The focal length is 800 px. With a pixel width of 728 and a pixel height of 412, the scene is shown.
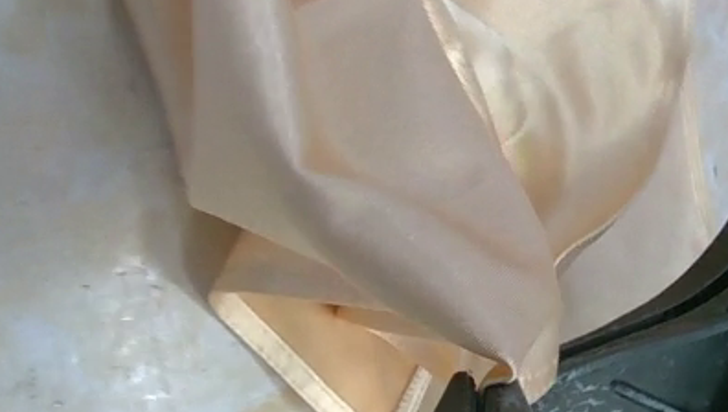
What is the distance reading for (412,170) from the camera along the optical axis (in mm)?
173

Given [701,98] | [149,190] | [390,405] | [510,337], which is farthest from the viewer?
[701,98]

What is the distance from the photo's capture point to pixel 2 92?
19.3cm

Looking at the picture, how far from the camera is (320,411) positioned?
0.853 feet

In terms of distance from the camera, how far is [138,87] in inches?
8.40

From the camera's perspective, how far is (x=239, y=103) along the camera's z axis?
17.8 cm

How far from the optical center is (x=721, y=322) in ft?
0.731

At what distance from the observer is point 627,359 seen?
226 millimetres

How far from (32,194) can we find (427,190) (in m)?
0.094

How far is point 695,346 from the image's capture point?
22.9 cm

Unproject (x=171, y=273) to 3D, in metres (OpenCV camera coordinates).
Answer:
(-0.051, 0.019, 0.222)

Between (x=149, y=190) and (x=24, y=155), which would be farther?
(x=149, y=190)

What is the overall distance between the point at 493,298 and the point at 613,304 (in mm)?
238

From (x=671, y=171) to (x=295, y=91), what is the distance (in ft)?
0.898

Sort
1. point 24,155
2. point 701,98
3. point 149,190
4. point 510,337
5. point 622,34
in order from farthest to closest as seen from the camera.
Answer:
point 701,98, point 622,34, point 149,190, point 24,155, point 510,337

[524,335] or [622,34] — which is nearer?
[524,335]

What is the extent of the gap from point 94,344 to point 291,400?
0.067 metres

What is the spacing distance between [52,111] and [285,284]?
68mm

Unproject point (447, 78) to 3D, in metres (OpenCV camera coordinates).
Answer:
(0.020, -0.030, 0.190)

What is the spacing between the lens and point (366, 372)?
0.889ft

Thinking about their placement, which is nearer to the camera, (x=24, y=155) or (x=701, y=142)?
(x=24, y=155)

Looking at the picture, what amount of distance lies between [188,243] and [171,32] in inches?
2.16

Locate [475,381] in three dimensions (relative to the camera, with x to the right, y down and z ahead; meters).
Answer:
(0.020, 0.031, 0.138)
